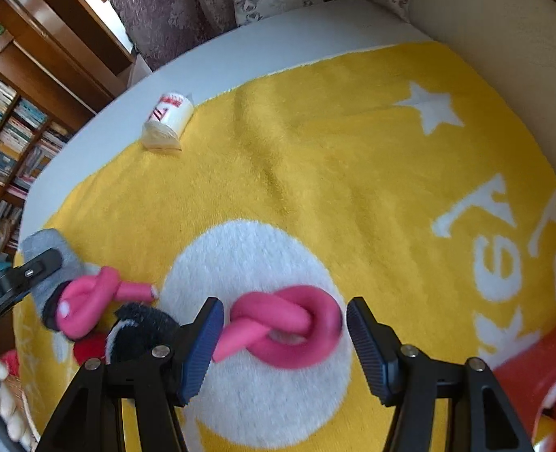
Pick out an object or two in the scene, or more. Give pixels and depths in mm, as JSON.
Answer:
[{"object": "knotted pink foam curler", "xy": [290, 320], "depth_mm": 118}]

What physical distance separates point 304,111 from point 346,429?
227mm

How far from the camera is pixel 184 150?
0.205 m

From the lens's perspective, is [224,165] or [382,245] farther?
[224,165]

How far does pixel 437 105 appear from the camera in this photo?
15.7cm

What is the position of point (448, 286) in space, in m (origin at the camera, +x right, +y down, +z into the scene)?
(0.101, 0.035, 0.119)

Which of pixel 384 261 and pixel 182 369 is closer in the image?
pixel 182 369

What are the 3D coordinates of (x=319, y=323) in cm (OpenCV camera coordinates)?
(2.0, 4.8, 11.3)

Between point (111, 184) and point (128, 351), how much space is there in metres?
0.196

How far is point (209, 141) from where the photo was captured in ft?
0.655

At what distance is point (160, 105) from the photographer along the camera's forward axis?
188 mm

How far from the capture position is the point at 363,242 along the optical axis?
0.463 feet

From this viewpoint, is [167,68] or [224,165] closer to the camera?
[224,165]

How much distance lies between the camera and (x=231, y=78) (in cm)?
22.9

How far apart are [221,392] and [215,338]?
66 mm

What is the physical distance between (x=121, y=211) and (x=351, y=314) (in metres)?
0.216

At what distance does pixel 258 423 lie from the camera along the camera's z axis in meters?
0.120

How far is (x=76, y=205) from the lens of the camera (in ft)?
0.770
